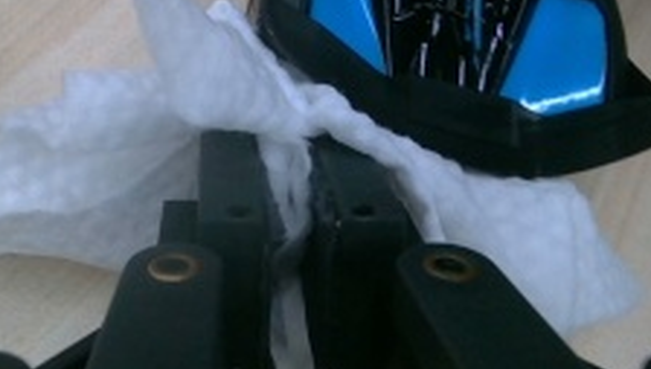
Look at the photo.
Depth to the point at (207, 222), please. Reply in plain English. From the viewpoint of this photo, the point at (207, 222) is 7.1 cm away.
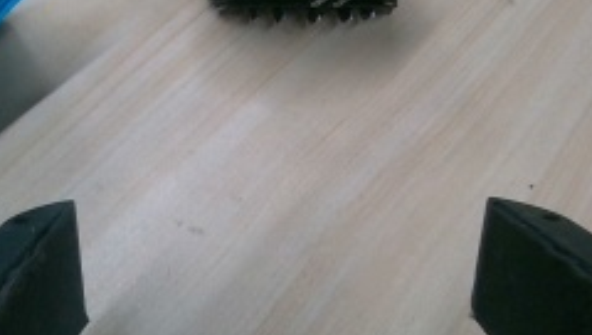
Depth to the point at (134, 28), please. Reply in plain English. From the viewpoint of this photo, the point at (134, 28) is 16.4 cm away.
